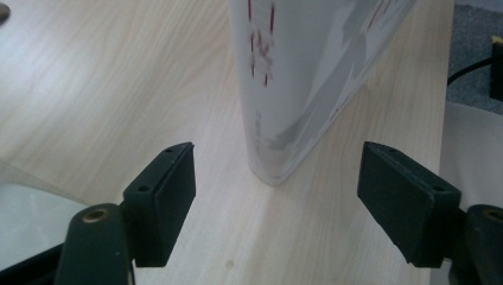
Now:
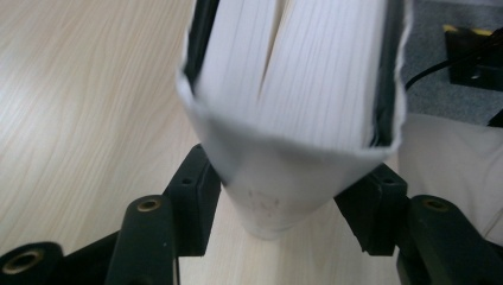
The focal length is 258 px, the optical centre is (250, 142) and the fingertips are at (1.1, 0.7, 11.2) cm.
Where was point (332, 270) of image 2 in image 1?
[358, 226]
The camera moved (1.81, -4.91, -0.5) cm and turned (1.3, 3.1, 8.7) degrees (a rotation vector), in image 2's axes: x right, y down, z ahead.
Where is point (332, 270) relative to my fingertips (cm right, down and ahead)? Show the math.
In image 1: (358, 226)
Lens distortion: small
Corrected for the turn = (358, 226) rotated by (-1.3, -3.1, -8.7) degrees = (354, 215)
Parallax in y = 215 - 270 = -55 px
Pixels from centre = 215 - 142 = 73 px
Depth = (focal length × move down - pixels from centre × move ahead) / parallax = (258 × (-4.91) - 73 × (-0.5)) / (-55) = (-1266.78 - (-36.5)) / (-55) = -1230.28 / (-55) = 22.4 cm
Right of the camera = (x - centre x) × depth / focal length = (332 - 250) × 22.4 / 258 = 7.1 cm
Down from the camera = (y - centre y) × depth / focal length = (270 - 142) × 22.4 / 258 = 11.1 cm
Offset = (right, down, depth) - fingertips = (7.1, 11.1, 22.4) - (1.1, 0.7, 11.2) = (6.0, 10.4, 11.2) cm
Between the fingers? no
